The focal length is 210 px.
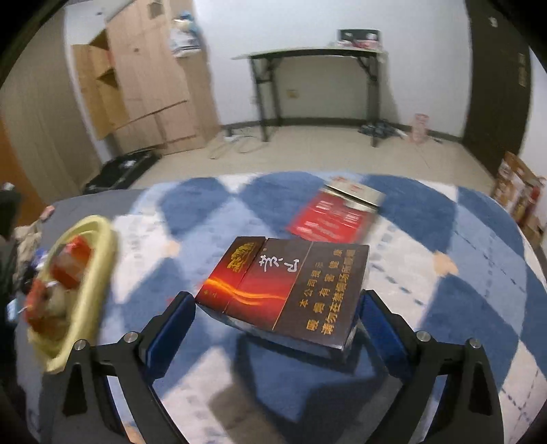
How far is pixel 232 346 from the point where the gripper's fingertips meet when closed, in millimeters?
64

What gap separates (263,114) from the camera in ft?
4.236

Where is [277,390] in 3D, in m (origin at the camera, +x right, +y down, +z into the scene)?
(0.002, 0.110, 0.120)

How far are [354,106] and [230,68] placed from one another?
1079mm

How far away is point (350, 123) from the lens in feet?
4.861

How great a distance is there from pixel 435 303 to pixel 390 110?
5.861 ft

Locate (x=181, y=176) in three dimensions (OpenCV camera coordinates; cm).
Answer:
(-62.5, -39.9, 128.6)

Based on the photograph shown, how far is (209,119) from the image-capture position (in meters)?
1.548

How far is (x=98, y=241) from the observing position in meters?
0.223

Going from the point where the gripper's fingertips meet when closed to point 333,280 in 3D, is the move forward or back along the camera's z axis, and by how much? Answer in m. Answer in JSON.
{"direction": "back", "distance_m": 0.030}

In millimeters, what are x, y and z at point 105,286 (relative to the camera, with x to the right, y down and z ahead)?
(-220, 66, 205)

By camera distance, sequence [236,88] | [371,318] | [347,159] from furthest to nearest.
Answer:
[236,88], [347,159], [371,318]

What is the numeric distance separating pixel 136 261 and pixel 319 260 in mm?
230

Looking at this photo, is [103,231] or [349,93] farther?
[349,93]

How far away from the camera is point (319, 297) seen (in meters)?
0.095

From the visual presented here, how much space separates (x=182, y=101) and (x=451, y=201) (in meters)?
1.711

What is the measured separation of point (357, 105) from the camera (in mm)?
1368

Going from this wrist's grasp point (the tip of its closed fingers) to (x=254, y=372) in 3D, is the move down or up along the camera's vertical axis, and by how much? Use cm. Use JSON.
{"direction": "down", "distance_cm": 6.4}

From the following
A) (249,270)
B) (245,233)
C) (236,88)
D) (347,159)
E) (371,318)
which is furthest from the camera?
(236,88)

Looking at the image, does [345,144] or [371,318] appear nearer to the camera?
[371,318]

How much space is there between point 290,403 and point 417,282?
5.34 inches

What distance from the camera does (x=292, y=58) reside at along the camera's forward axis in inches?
47.23

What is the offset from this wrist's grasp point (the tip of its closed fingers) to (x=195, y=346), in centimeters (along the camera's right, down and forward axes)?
(-6.7, 5.6, 2.1)

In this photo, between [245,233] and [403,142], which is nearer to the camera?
[245,233]

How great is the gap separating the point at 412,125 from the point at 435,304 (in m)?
1.864

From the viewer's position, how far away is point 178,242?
0.231m

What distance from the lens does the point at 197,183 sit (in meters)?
0.305
